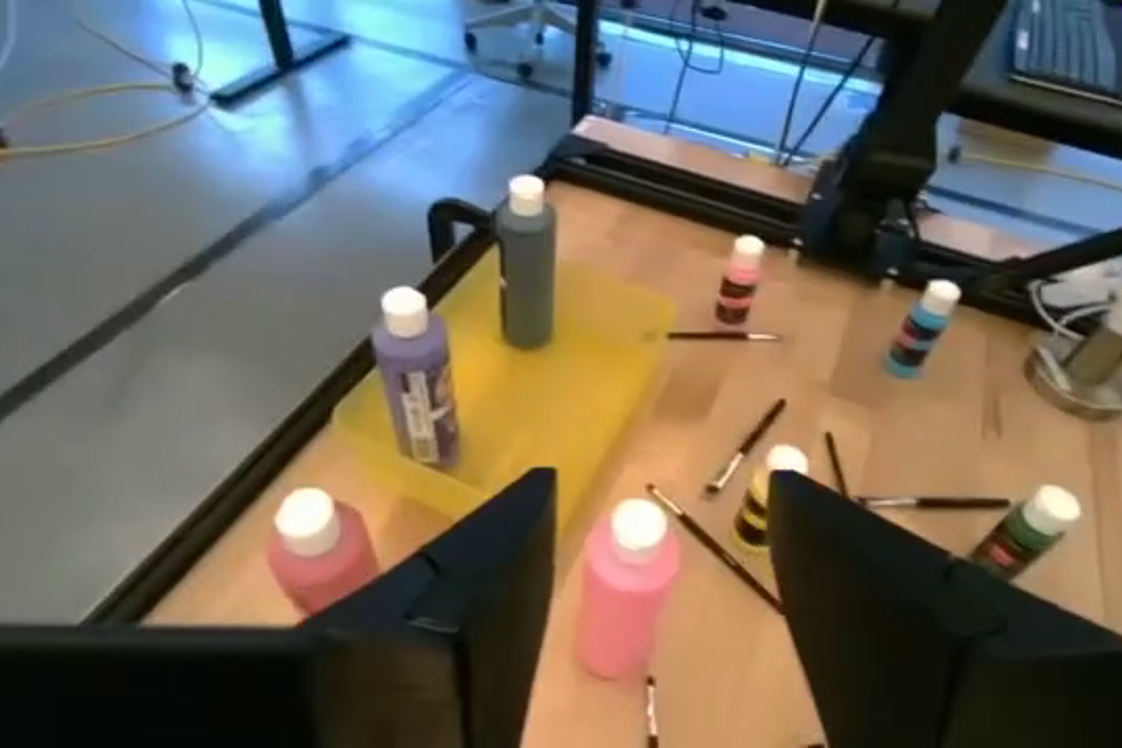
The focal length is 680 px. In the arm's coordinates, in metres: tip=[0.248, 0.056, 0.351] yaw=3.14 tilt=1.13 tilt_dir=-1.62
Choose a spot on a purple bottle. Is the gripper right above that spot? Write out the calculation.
Purple bottle: at (412, 379)
Spot straight below the gripper: below the image
Offset right in the image ≈ -0.111 m
Offset up in the image ≈ 0.256 m
Image right, in the arm's axes = (cos(yaw), sin(yaw)) = (cos(3.14), sin(3.14)) = (-1.000, 0.002)
Image up, in the arm's axes = (-sin(yaw), cos(yaw)) = (-0.002, -1.000)
Move = offset right × image right + offset up × image up = -0.111 × (-1.000, 0.002) + 0.256 × (-0.002, -1.000) = (0.110, -0.256) m
Goal = tip + move = (0.248, 0.056) + (0.110, -0.256) = (0.358, -0.200) m
Distance to move = √(0.110² + (-0.256)²) = 0.279 m
Lined up (within 0.02 m)? 0.279 ≥ 0.02, so no
